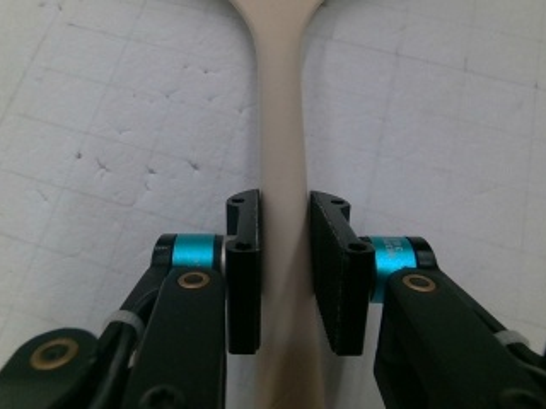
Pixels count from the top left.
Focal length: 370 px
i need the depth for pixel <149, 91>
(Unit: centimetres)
12.8cm
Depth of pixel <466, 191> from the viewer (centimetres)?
12.3cm
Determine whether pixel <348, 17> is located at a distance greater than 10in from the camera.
no
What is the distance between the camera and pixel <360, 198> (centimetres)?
12.1cm
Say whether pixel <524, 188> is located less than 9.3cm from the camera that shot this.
no
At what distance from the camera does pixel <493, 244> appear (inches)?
4.7in
